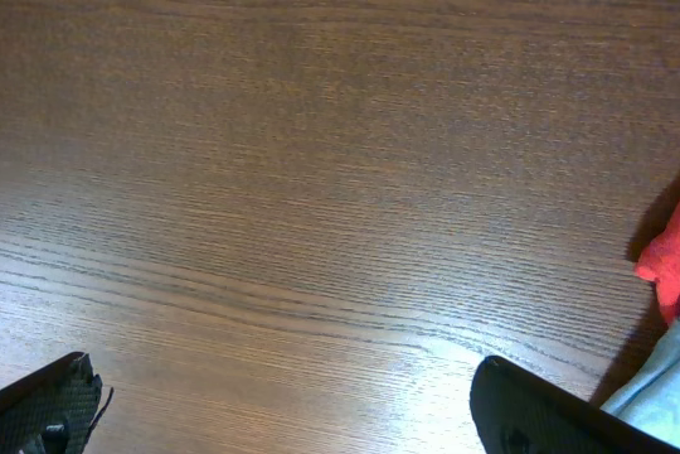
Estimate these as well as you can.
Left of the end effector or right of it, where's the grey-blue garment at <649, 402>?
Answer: I'd say right.
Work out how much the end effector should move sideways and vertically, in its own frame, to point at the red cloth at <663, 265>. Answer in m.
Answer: You'd move 0.180 m right and 0.026 m down.
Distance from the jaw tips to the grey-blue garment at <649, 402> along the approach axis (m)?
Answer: 0.084 m.
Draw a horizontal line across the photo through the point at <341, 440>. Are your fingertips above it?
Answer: Yes.
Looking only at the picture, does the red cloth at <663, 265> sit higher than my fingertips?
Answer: Yes.
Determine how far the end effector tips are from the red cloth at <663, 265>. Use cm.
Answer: roughly 20.6 cm
